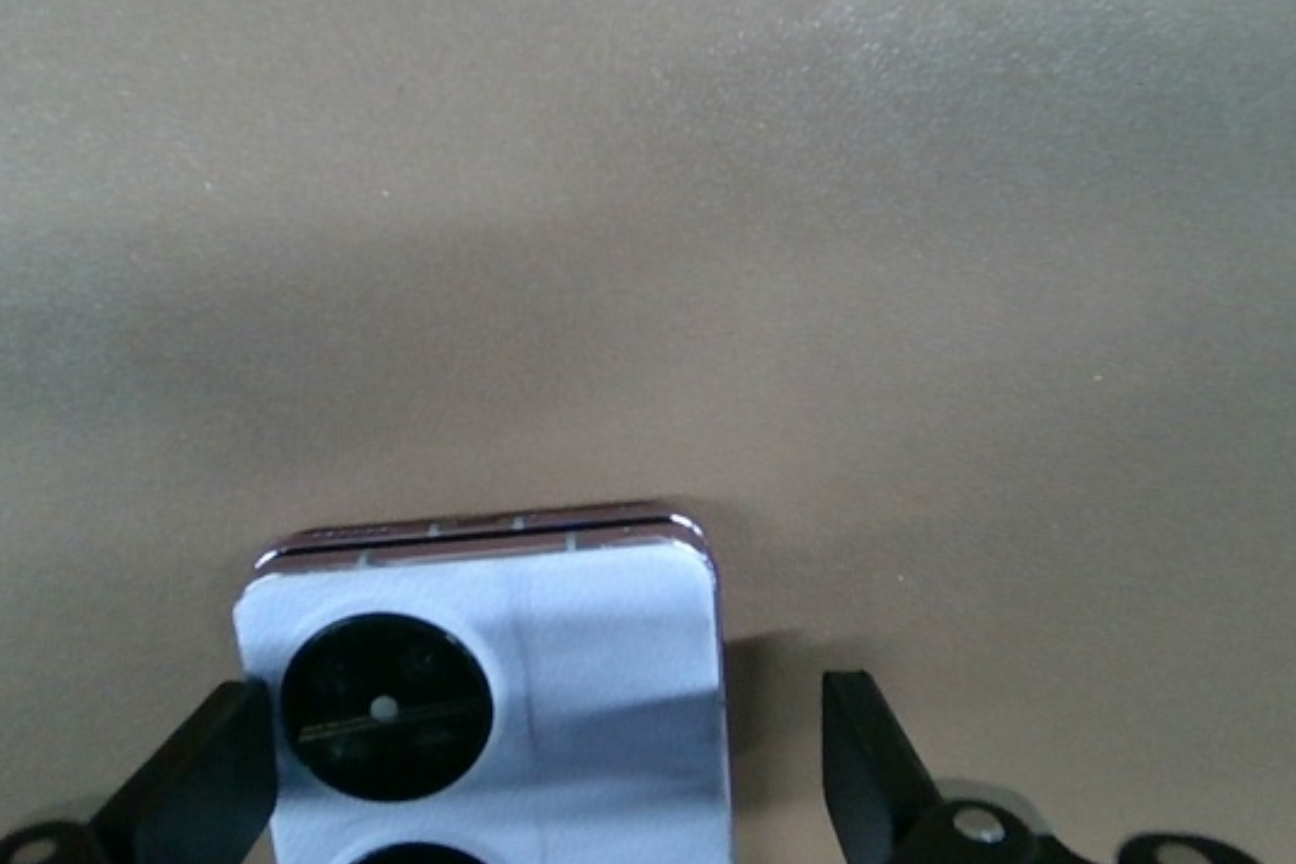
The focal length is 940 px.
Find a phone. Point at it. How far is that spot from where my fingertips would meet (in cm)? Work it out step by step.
Where the fingertips would meet: at (548, 690), depth ~ 16.4 cm
Phone: at (498, 685), depth ~ 13.8 cm
Ahead = object depth - fingertip depth = 13.8 - 16.4 = -2.6 cm
Right of the fingertips ~ -0.6 cm
Down from the fingertips ~ -1.0 cm
Distance = sqrt(ahead**2 + right**2 + down**2) = sqrt((-2.6)**2 + (-0.6)**2 + (-1.0)**2) = 2.8 cm
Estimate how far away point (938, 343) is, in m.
0.147
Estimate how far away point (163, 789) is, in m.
0.116
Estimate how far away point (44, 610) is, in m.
0.150
